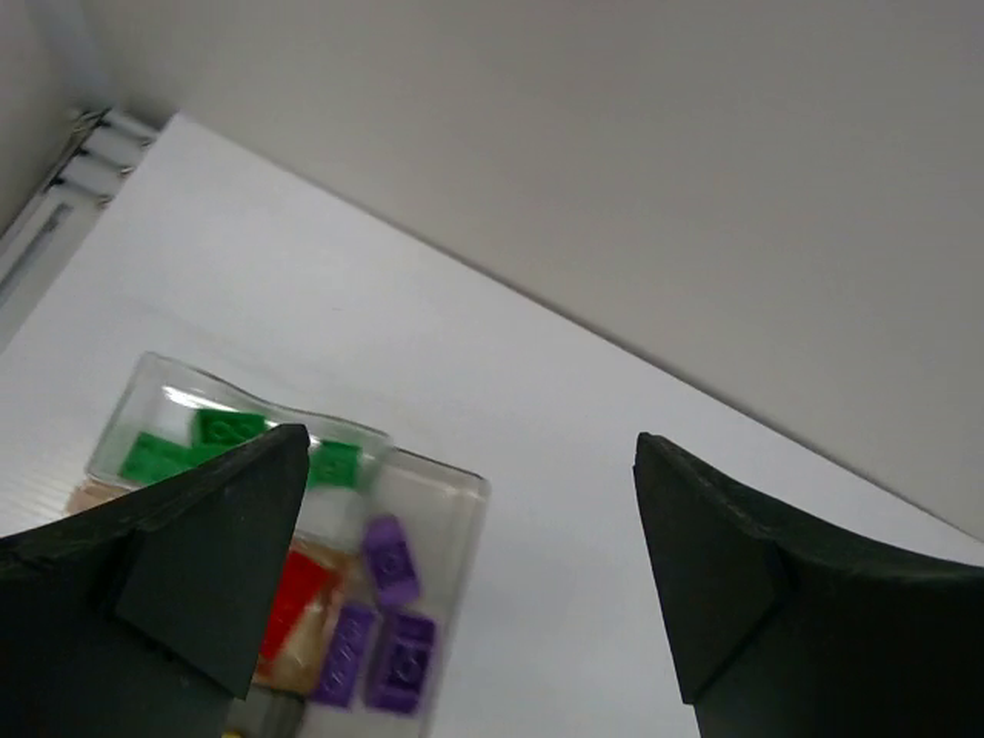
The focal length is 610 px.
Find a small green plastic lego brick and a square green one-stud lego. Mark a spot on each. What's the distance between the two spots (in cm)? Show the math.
Small green plastic lego brick: pixel (332, 460), depth ≈ 44.2 cm
Square green one-stud lego: pixel (226, 429), depth ≈ 41.8 cm
Gap in the image plane ≈ 7.2 cm
Depth gap = 44.2 − 41.8 = 2.4 cm
Distance = √(gap in the image plane² + depth gap²) = √(7.2² + 2.4²) = 7.6 cm
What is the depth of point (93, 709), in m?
0.074
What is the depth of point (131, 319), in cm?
42.3
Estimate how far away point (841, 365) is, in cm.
48.7
